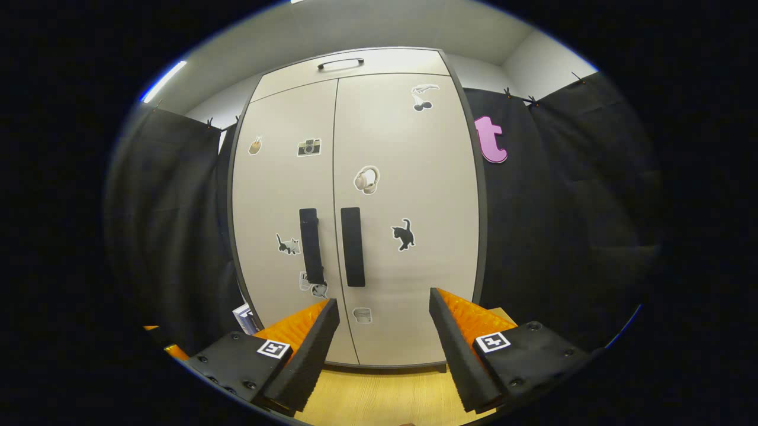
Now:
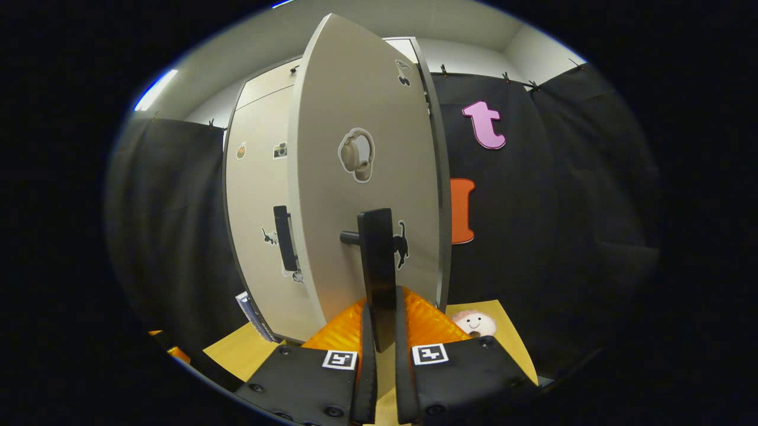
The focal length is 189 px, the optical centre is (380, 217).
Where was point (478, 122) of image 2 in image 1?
[483, 136]
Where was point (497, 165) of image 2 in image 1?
[500, 178]
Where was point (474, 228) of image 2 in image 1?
hidden
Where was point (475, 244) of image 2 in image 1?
hidden
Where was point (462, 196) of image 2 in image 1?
hidden
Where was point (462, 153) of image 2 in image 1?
hidden
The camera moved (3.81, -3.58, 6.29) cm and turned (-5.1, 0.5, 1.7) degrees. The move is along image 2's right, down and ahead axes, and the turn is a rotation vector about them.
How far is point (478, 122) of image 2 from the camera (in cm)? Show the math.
Same point in image 1: (483, 136)
Lens distortion: too large to triangulate
Estimated depth: about 51.3 cm
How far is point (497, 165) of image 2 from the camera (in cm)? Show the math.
Same point in image 1: (500, 178)
Lens distortion: too large to triangulate
Estimated depth: about 52.9 cm
